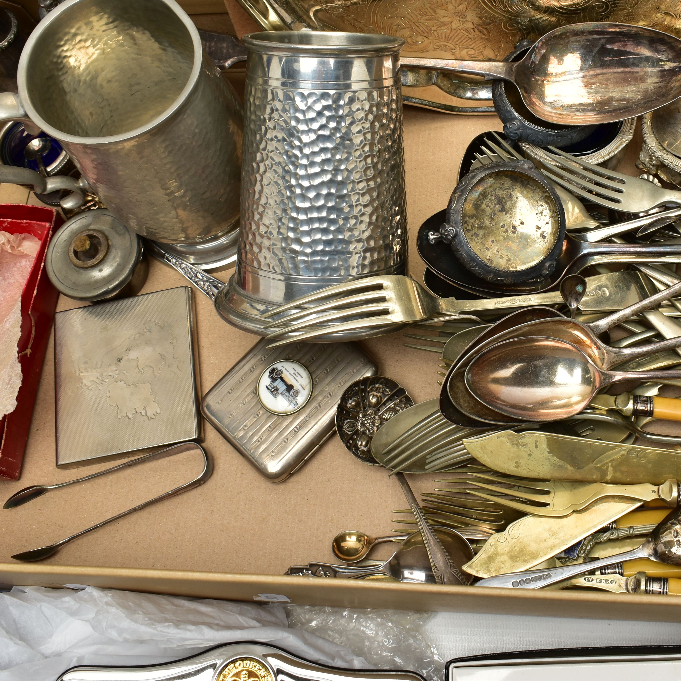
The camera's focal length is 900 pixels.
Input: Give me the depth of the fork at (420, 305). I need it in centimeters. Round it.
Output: Close to 41 centimeters.
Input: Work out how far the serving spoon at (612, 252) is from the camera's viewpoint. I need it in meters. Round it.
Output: Estimated at 0.45 meters.
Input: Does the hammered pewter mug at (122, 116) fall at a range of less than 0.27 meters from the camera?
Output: no
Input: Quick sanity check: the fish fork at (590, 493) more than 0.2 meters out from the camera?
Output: yes
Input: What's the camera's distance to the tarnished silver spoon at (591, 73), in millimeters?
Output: Roughly 467 millimeters.
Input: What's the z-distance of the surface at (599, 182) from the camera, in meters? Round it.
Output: Estimated at 0.46 meters.
